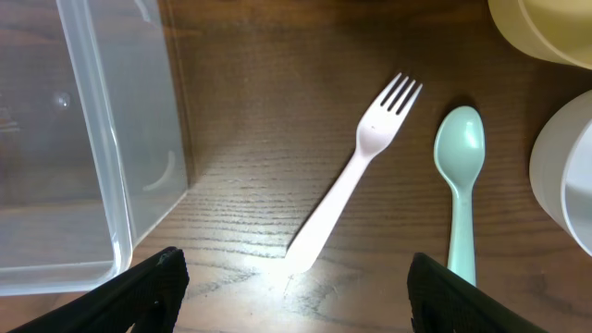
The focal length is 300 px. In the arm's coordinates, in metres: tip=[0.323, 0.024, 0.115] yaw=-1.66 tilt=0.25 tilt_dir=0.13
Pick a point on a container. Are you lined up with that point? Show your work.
Container: at (56, 86)
Where the gripper would land: (303, 180)
Offset right in the picture ≈ -0.181 m
Offset up in the picture ≈ 0.067 m
Picture right, in the arm's axes = (cos(yaw), sin(yaw)) = (cos(-1.66), sin(-1.66)) = (-0.089, -0.996)
Picture up, in the arm's axes = (-sin(yaw), cos(yaw)) = (0.996, -0.089)
Move = offset right * picture right + offset up * picture up = -0.181 * (-0.089, -0.996) + 0.067 * (0.996, -0.089) = (0.083, 0.174) m
Target = tip + move = (0.323, 0.024) + (0.083, 0.174) = (0.406, 0.198) m
Distance to move = sqrt(0.083^2 + 0.174^2) = 0.193 m
Lined up (within 0.02 m)? 0.193 >= 0.02, so no
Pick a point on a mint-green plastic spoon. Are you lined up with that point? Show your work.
Mint-green plastic spoon: at (459, 147)
Where the gripper would land: (303, 180)
Offset right in the picture ≈ 0.104 m
Offset up in the picture ≈ 0.027 m
Picture right, in the arm's axes = (cos(yaw), sin(yaw)) = (cos(-1.66), sin(-1.66)) = (-0.089, -0.996)
Picture up, in the arm's axes = (-sin(yaw), cos(yaw)) = (0.996, -0.089)
Move = offset right * picture right + offset up * picture up = 0.104 * (-0.089, -0.996) + 0.027 * (0.996, -0.089) = (0.018, -0.106) m
Target = tip + move = (0.323, 0.024) + (0.018, -0.106) = (0.341, -0.082) m
Distance to move = sqrt(0.018^2 + (-0.106)^2) = 0.108 m
Lined up (within 0.02 m)? 0.108 >= 0.02, so no
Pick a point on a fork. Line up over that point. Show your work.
Fork: at (383, 118)
Where the gripper would land: (303, 180)
Offset right in the picture ≈ 0.054 m
Offset up in the picture ≈ 0.045 m
Picture right, in the arm's axes = (cos(yaw), sin(yaw)) = (cos(-1.66), sin(-1.66)) = (-0.089, -0.996)
Picture up, in the arm's axes = (-sin(yaw), cos(yaw)) = (0.996, -0.089)
Move = offset right * picture right + offset up * picture up = 0.054 * (-0.089, -0.996) + 0.045 * (0.996, -0.089) = (0.040, -0.058) m
Target = tip + move = (0.323, 0.024) + (0.040, -0.058) = (0.363, -0.034) m
Distance to move = sqrt(0.040^2 + (-0.058)^2) = 0.070 m
Lined up before the move (within 0.02 m)? 0.070 >= 0.02, so no
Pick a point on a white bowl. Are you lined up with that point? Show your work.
White bowl: at (561, 151)
Where the gripper would land: (303, 180)
Offset right in the picture ≈ 0.148 m
Offset up in the picture ≈ 0.029 m
Picture right, in the arm's axes = (cos(yaw), sin(yaw)) = (cos(-1.66), sin(-1.66)) = (-0.089, -0.996)
Picture up, in the arm's axes = (-sin(yaw), cos(yaw)) = (0.996, -0.089)
Move = offset right * picture right + offset up * picture up = 0.148 * (-0.089, -0.996) + 0.029 * (0.996, -0.089) = (0.016, -0.150) m
Target = tip + move = (0.323, 0.024) + (0.016, -0.150) = (0.339, -0.126) m
Distance to move = sqrt(0.016^2 + (-0.150)^2) = 0.151 m
Lined up (within 0.02 m)? 0.151 >= 0.02, so no
